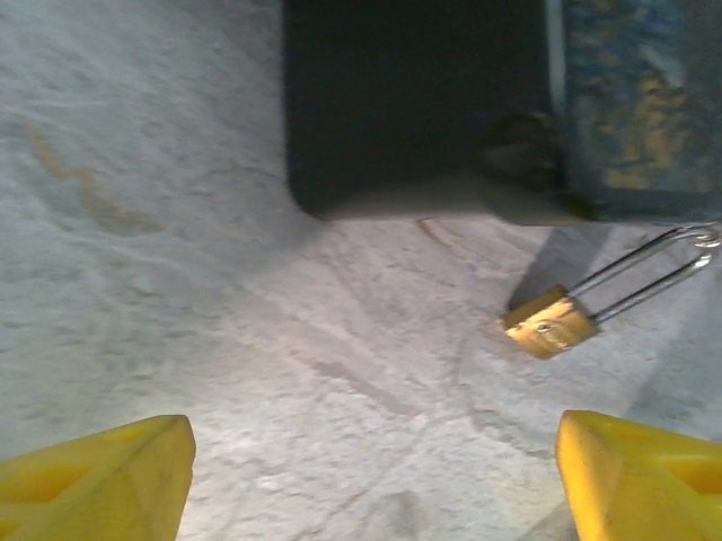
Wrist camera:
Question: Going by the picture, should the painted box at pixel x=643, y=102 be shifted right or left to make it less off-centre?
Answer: Left.

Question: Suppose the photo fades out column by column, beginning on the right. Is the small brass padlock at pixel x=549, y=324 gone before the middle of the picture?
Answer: Yes.

